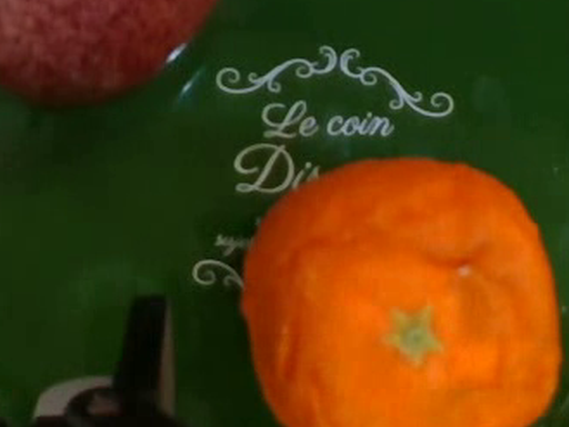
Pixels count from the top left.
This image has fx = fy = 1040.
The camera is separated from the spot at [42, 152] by 23.3 cm.
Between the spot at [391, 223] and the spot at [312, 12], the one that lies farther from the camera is the spot at [312, 12].
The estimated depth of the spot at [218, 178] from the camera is 23.7 cm.
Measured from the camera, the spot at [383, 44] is 24.0 cm away.
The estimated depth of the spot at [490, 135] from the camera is 24.2 cm.
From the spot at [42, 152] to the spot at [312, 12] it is 7.0 cm.
